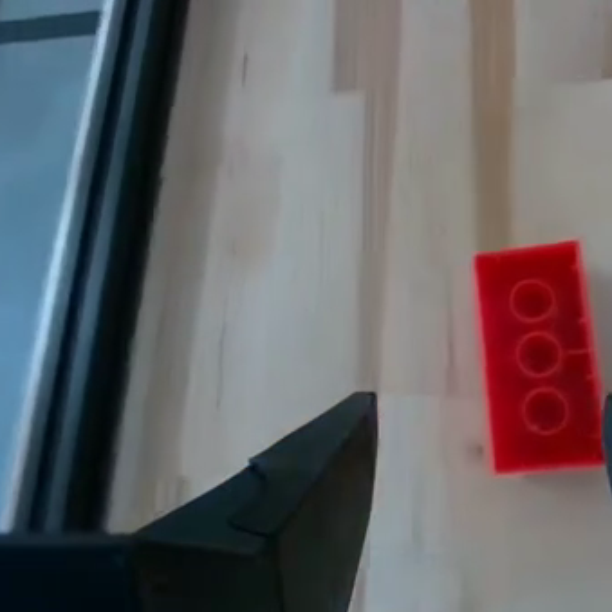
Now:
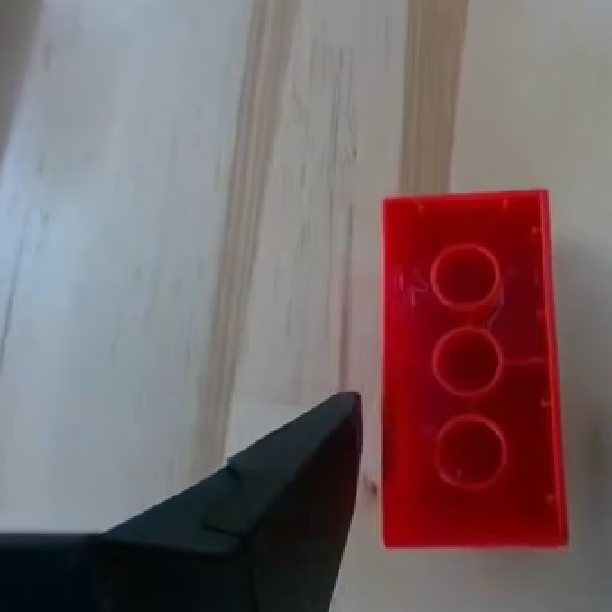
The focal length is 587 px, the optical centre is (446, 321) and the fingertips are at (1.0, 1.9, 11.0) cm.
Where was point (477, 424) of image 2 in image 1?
[548, 393]
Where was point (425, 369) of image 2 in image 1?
[511, 361]
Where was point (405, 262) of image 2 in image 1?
[491, 295]
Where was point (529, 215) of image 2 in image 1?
[569, 258]
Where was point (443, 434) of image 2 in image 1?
[526, 401]
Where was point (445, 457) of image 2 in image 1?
[529, 415]
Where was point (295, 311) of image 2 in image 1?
[415, 331]
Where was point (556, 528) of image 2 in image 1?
[603, 454]
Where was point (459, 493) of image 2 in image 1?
[539, 437]
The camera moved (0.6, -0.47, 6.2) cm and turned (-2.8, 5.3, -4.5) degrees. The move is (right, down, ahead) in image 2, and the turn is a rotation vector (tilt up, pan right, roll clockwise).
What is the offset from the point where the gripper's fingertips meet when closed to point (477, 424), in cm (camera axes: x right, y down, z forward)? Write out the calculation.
Same point in image 1: (548, 393)
Lens distortion: small
With the camera's turn undone = (548, 393) rotated by (2.8, -5.3, 4.5) degrees = (488, 369)
Shift in y = 369 − 424 = -55 px
Pixels from centre = 369 − 321 = 48 px
Depth = (focal length × move down − pixels from centre × move ahead) ÷ shift = (587 × (-0.47) − 48 × 6.2) ÷ (-55) = (-275.89 − 297.6) ÷ (-55) = -573.49 ÷ (-55) = 10.4 cm
Right of the camera = (x − centre x) × depth ÷ focal length = (477 − 446) × 10.4 ÷ 587 = 0.5 cm
Down from the camera = (y − centre y) × depth ÷ focal length = (424 − 321) × 10.4 ÷ 587 = 1.8 cm
Offset = (right, down, depth) − fingertips = (0.5, 1.8, 10.4) − (1.0, 1.9, 11.0) = (-0.5, -0.1, -0.6) cm
Between the fingers? yes
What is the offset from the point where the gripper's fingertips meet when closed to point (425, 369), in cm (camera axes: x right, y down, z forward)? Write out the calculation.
Same point in image 1: (511, 361)
Lens distortion: small
With the camera's turn undone = (511, 361) rotated by (2.8, -5.3, 4.5) degrees = (454, 335)
Shift in y = 335 − 369 = -34 px
Pixels from centre = 335 − 321 = 14 px
Depth = (focal length × move down − pixels from centre × move ahead) ÷ shift = (587 × (-0.47) − 14 × 6.2) ÷ (-34) = (-275.89 − 86.8) ÷ (-34) = -362.69 ÷ (-34) = 10.7 cm
Right of the camera = (x − centre x) × depth ÷ focal length = (425 − 446) × 10.7 ÷ 587 = -0.4 cm
Down from the camera = (y − centre y) × depth ÷ focal length = (369 − 321) × 10.7 ÷ 587 = 0.9 cm
Offset = (right, down, depth) − fingertips = (-0.4, 0.9, 10.7) − (1.0, 1.9, 11.0) = (-1.4, -1.0, -0.3) cm
Between the fingers? maybe
